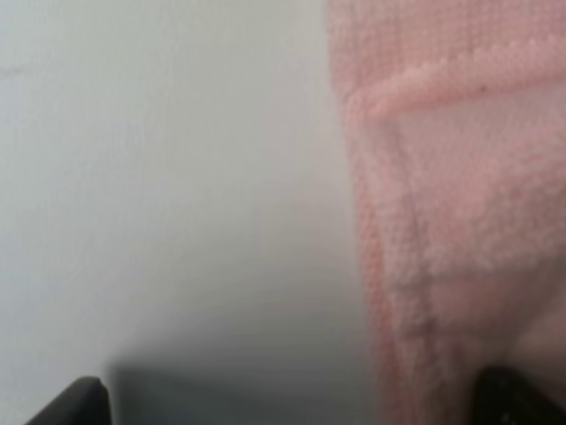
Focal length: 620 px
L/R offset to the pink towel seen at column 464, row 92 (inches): right: 1
